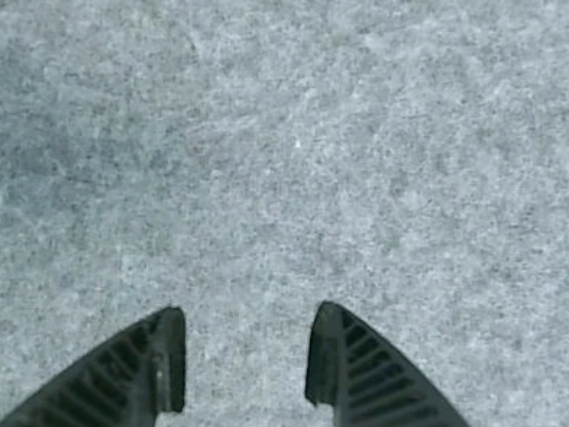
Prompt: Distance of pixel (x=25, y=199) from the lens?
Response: ~19.4 centimeters

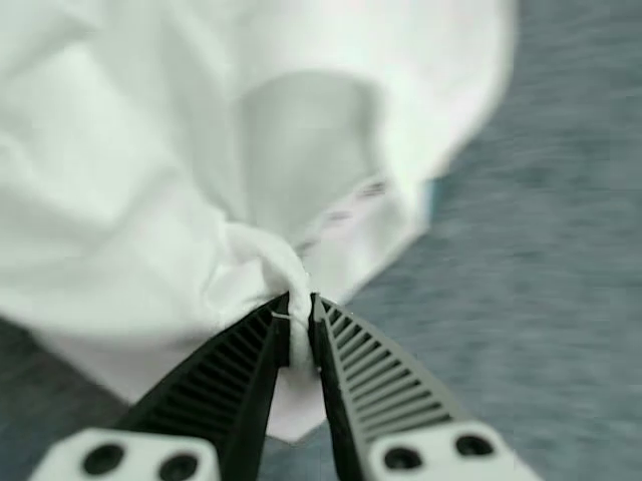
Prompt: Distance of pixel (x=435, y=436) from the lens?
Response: ~7.4 centimeters

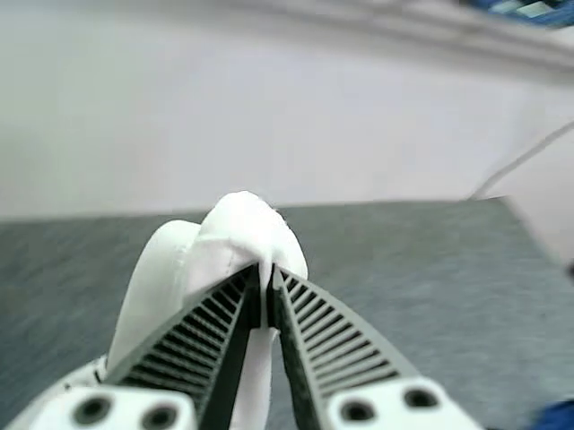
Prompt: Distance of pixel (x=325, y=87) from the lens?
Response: ~45.2 centimeters

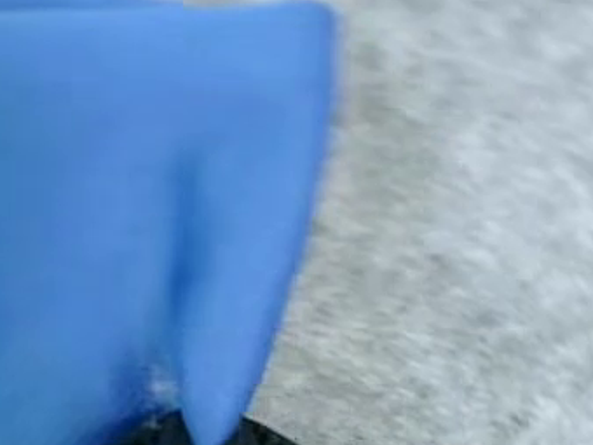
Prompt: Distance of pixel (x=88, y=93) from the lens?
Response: ~12.7 centimeters

